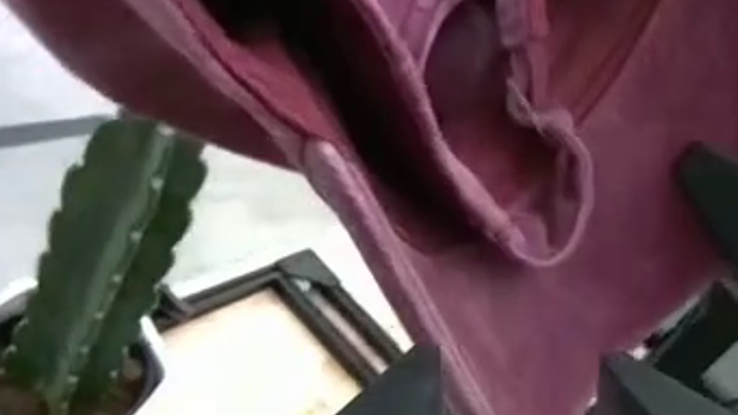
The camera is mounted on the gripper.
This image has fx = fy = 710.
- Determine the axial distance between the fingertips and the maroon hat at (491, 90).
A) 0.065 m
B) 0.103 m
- B
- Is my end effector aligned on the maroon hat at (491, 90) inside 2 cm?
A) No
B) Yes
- A
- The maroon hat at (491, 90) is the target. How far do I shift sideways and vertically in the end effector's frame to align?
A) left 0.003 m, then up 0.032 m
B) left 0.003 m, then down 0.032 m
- A
